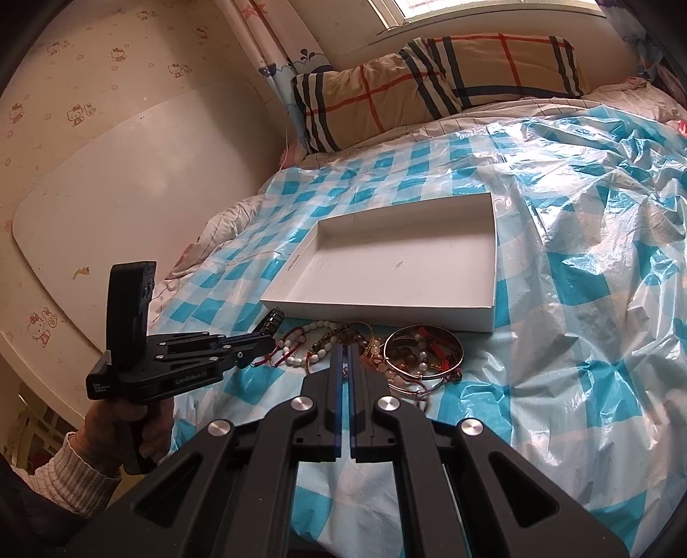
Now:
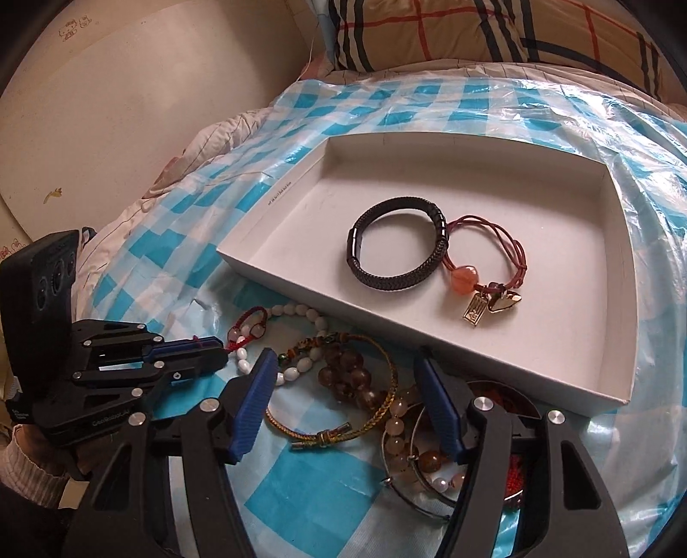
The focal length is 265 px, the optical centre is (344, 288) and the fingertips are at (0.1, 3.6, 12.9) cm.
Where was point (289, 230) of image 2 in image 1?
[303, 285]
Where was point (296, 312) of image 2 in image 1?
[317, 326]
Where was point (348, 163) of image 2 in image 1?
[333, 237]
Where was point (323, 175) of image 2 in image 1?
[318, 248]
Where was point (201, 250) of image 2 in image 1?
[240, 309]
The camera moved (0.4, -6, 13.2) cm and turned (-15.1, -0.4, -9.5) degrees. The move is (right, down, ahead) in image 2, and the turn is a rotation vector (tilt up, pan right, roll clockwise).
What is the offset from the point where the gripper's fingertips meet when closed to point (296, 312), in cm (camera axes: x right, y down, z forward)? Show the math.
Same point in image 1: (317, 326)
Lens distortion: small
With the camera's turn undone = (317, 326) rotated by (15.1, 0.4, 9.5) degrees = (319, 251)
Shift in y = 251 - 312 = -61 px
Pixels from centre = 251 - 288 = -37 px
Depth = (focal length * move down - pixels from centre * move ahead) / shift = (265 * (-6) - (-37) * 13.2) / (-61) = (-1590 - (-488.4)) / (-61) = -1101.6 / (-61) = 18.1 cm
Right of the camera = (x - centre x) * depth / focal length = (296 - 344) * 18.1 / 265 = -3.3 cm
Down from the camera = (y - centre y) * depth / focal length = (312 - 288) * 18.1 / 265 = 1.6 cm
From the fingertips = (right, down, depth) - fingertips = (-3.3, 1.6, 18.1) - (0.1, 3.6, 12.9) = (-3.4, -2.0, 5.2) cm
Would the fingertips close on that exact spot? no
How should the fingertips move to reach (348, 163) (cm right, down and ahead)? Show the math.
Same point in image 1: (333, 237)
Lens distortion: small
With the camera's turn undone = (333, 237) rotated by (15.1, 0.4, 9.5) degrees = (349, 158)
Shift in y = 158 - 163 = -5 px, too small to triangulate
Depth ≈ 27.2 cm
Right of the camera ≈ 0.4 cm
Down from the camera ≈ -13.9 cm
From the fingertips = (right, down, depth) - fingertips = (0.4, -13.9, 27.2) - (0.1, 3.6, 12.9) = (0.3, -17.5, 14.3) cm
Would the fingertips close on that exact spot? no
